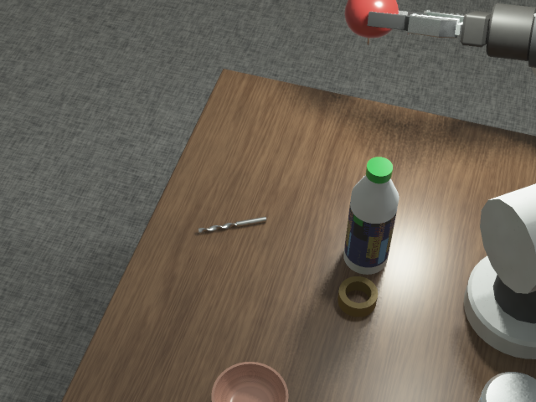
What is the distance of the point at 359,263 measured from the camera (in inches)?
47.20

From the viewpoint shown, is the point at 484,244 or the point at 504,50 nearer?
the point at 484,244

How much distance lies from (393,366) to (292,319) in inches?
5.27

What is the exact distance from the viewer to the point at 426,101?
2.298m

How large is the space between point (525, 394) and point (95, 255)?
118.4cm

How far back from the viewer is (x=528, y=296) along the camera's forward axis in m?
1.092

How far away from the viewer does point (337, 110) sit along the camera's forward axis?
4.603 feet

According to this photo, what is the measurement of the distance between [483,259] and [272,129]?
14.38 inches

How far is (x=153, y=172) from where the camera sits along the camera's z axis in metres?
2.138

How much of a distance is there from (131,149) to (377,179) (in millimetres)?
1175

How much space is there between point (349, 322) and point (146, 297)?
253mm

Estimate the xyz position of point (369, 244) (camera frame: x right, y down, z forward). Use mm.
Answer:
(124, 53, 1165)

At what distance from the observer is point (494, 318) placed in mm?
1132

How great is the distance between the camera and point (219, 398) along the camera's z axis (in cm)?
108.2

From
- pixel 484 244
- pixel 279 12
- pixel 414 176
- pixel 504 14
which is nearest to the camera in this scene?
pixel 484 244

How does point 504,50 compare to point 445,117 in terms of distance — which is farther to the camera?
point 445,117

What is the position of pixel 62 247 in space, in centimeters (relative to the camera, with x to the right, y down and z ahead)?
(-43.0, 9.7, 199.9)

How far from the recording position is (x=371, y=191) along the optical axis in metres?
1.110

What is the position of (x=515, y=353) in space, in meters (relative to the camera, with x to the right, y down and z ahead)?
(0.292, 0.181, 1.130)

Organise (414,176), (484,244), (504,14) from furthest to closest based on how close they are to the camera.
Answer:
(414,176), (504,14), (484,244)

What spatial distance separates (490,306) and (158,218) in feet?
1.446

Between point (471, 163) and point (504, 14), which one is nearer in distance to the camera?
point (504, 14)

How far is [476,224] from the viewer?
1268mm
